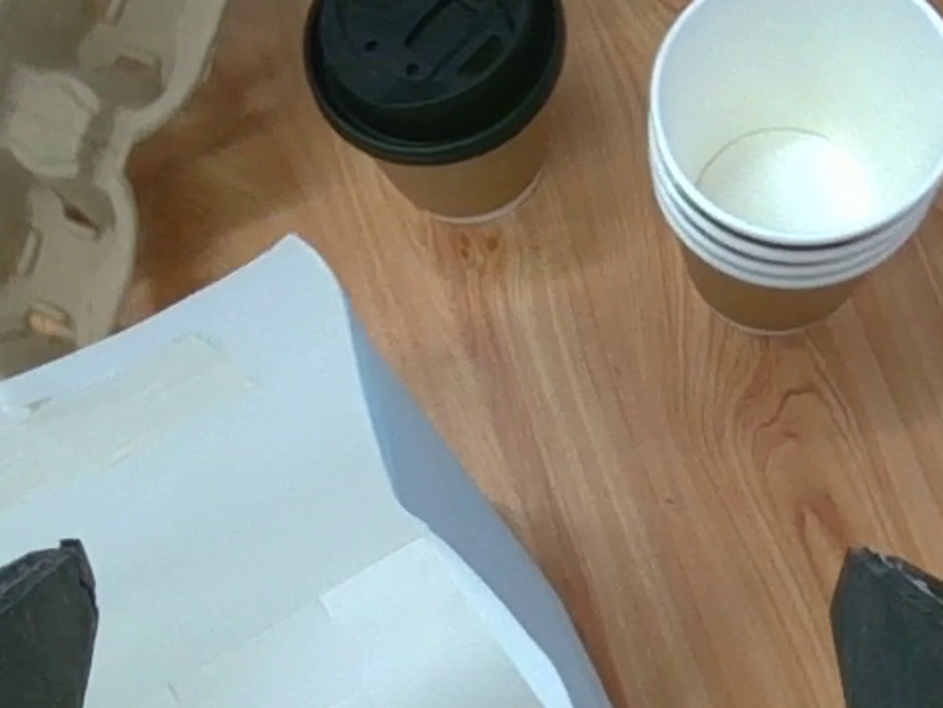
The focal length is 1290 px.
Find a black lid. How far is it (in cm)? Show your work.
Position in the image: (439, 30)
Endpoints: (304, 40), (563, 40)
Apparent size = 563 - 304 = 259 px
Actual size: about 8.8 cm
Distance from the camera = focal length * actual size / apparent size = 1290 * 8.8 / 259 = 43.8 cm
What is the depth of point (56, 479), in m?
0.26
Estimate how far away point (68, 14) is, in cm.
49.4
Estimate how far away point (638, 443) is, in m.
0.48
